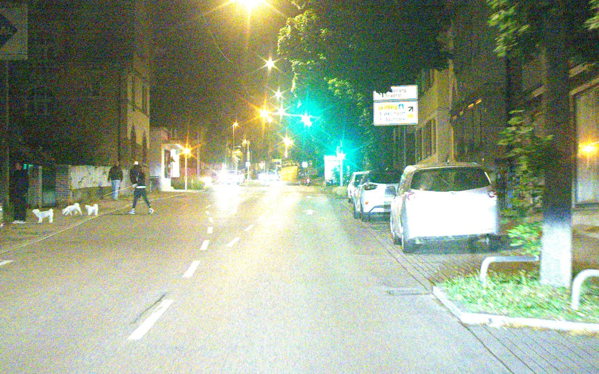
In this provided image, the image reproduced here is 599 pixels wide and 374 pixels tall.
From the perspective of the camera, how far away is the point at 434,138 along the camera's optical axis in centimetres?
5551

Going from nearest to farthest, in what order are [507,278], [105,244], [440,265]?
[507,278]
[440,265]
[105,244]

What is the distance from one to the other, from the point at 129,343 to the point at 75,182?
3647 cm

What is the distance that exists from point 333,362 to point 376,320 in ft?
7.68

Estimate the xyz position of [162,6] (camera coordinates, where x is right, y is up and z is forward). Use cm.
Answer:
(-824, 1076, 7023)

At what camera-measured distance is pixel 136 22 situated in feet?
207

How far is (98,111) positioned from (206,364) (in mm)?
45128

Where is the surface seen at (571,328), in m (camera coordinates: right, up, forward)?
(2.45, -1.26, 10.51)

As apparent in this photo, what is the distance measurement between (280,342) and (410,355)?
4.13ft

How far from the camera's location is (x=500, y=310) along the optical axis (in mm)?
11461

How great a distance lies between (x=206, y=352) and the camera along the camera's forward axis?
9.75 meters

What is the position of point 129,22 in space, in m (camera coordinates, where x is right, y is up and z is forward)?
(-9.16, 8.78, 62.93)

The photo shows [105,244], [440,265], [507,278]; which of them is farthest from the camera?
[105,244]

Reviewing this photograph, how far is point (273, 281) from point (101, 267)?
350cm

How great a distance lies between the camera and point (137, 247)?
73.1 feet

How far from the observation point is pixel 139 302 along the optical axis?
1320 centimetres

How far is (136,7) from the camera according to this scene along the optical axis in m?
63.0

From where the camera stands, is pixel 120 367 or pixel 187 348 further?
pixel 187 348

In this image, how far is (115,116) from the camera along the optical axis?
6254 cm

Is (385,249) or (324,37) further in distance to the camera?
(324,37)

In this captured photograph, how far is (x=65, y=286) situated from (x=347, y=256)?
21.6ft

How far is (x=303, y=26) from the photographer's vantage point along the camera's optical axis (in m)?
39.0

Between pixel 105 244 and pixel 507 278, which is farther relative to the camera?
pixel 105 244
